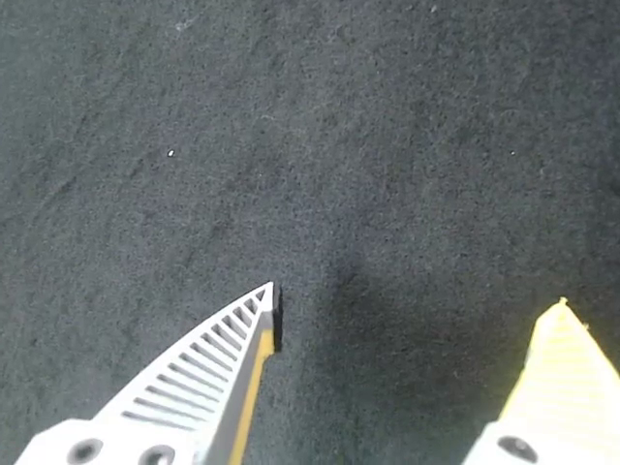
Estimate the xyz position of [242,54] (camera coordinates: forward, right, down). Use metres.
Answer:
(0.162, -0.021, -0.063)

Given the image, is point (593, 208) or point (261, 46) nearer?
point (593, 208)

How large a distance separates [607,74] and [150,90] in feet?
0.51

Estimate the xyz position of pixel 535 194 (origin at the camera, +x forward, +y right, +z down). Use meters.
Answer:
(0.131, 0.070, -0.010)

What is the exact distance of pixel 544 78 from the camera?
0.442ft

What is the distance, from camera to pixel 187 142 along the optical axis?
6.46 inches

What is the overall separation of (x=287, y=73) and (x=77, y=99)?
88 millimetres

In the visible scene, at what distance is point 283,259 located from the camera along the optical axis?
14.9cm

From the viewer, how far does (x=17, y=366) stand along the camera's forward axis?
0.558 ft

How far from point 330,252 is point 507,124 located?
67 mm

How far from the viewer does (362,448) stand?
135 mm

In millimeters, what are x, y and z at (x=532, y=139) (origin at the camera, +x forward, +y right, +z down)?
(133, 70, -26)

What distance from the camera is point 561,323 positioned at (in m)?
0.10

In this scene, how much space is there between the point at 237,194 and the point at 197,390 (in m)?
0.08

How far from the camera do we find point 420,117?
143 millimetres

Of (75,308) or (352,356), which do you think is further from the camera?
(75,308)

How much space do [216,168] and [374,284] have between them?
7.0 cm

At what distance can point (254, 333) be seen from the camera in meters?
0.11

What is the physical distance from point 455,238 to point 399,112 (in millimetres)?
45

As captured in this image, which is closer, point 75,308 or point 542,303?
point 542,303

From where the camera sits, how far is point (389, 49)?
148mm
